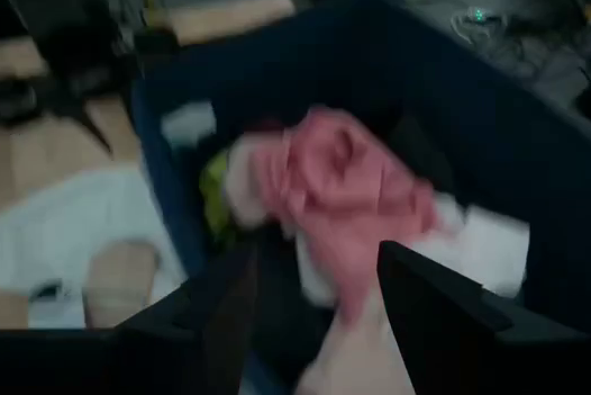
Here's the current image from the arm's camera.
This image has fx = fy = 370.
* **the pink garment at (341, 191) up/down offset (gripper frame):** Down 47 millimeters.
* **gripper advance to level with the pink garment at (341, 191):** 183 millimeters.
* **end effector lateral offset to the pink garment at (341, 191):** Right 37 millimeters.
